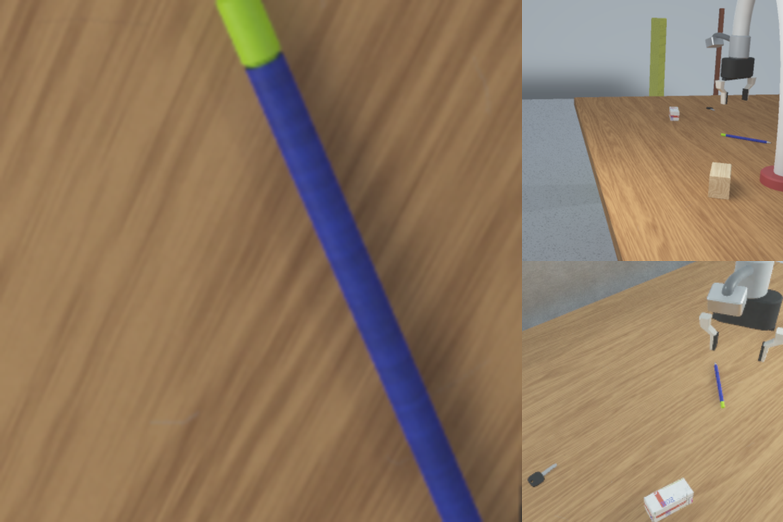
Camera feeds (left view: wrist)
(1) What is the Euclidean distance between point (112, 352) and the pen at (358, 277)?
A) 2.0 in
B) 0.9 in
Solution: A
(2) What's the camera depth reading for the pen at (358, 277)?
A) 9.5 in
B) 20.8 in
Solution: A
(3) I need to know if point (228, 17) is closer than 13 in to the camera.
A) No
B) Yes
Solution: B
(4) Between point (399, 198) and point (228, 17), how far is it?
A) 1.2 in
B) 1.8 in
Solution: B
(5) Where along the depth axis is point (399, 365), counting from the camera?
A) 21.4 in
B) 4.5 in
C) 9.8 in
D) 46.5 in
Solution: C
